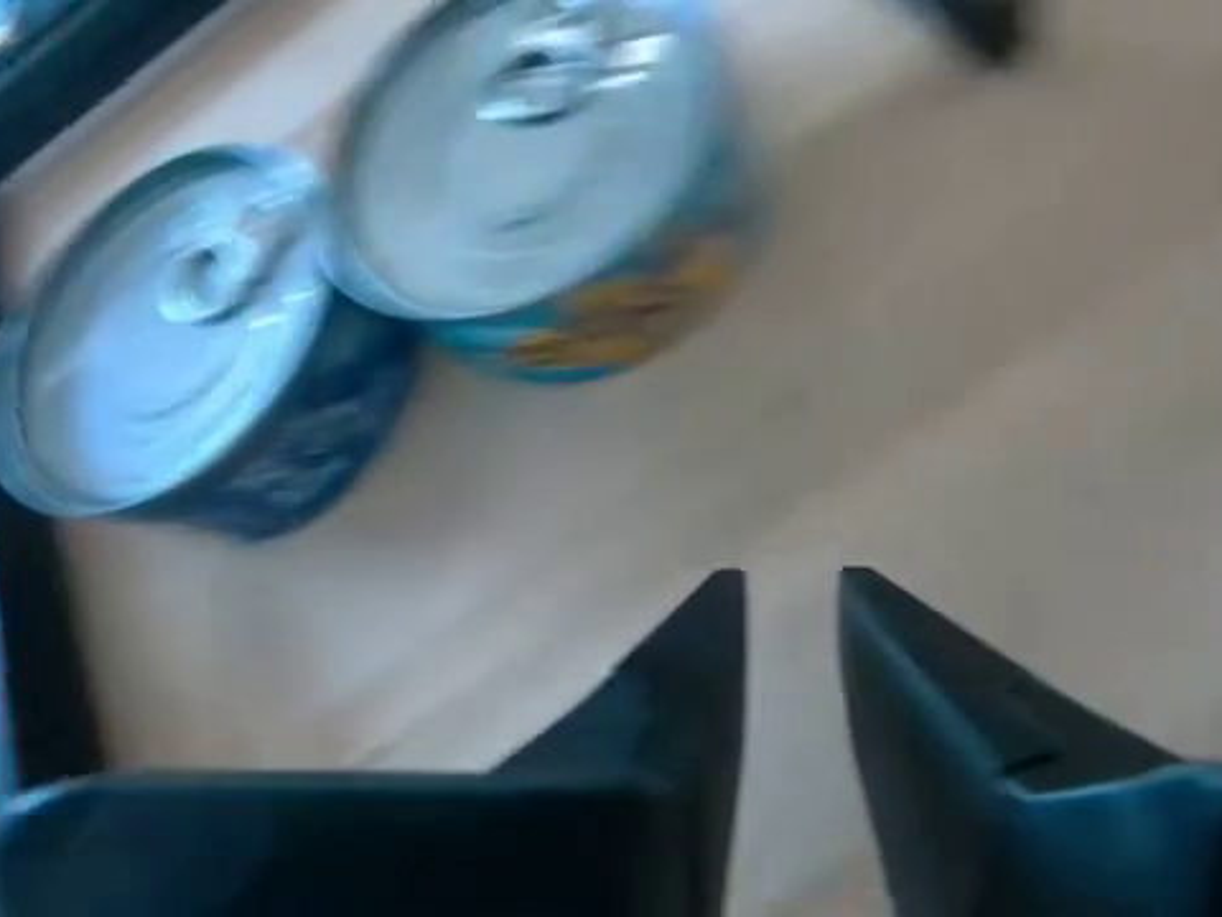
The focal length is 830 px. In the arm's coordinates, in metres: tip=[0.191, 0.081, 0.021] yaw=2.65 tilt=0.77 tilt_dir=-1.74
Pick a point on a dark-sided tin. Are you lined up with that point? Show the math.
Dark-sided tin: pixel (174, 345)
Spot straight below the gripper: (848, 651)
Error right in the picture ≈ -0.130 m
Error up in the picture ≈ 0.063 m
Picture right, in the arm's axes = (cos(yaw), sin(yaw)) = (cos(2.65), sin(2.65)) = (-0.882, 0.472)
Picture up, in the arm's axes = (-sin(yaw), cos(yaw)) = (-0.472, -0.882)
Move = error right × picture right + error up × picture up = -0.130 × (-0.882, 0.472) + 0.063 × (-0.472, -0.882) = (0.085, -0.117) m
New position = tip + move = (0.191, 0.081) + (0.085, -0.117) = (0.276, -0.036) m
Length of the move = √(0.085² + (-0.117)²) = 0.145 m
Lined up (within 0.02 m)? 0.145 ≥ 0.02, so no
